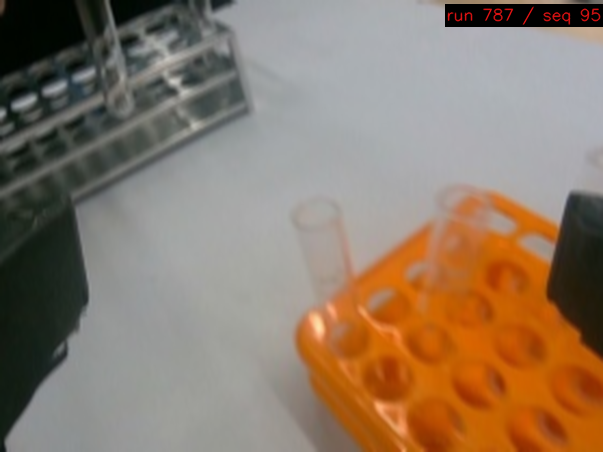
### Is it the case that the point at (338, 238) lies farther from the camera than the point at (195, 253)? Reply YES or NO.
NO.

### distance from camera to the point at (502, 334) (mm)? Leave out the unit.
182

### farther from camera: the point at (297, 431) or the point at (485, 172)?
point at (485, 172)

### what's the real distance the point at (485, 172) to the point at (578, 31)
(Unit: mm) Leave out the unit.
244

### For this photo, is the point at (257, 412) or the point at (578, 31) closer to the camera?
point at (257, 412)

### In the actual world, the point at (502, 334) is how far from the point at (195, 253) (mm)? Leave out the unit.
187

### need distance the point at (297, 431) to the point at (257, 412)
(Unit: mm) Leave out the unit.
21

